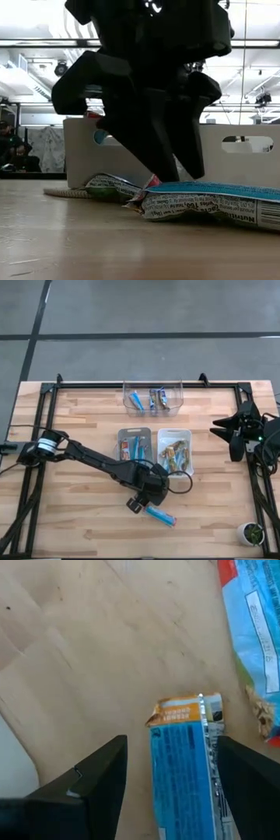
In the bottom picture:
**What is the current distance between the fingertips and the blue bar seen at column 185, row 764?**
1.2 centimeters

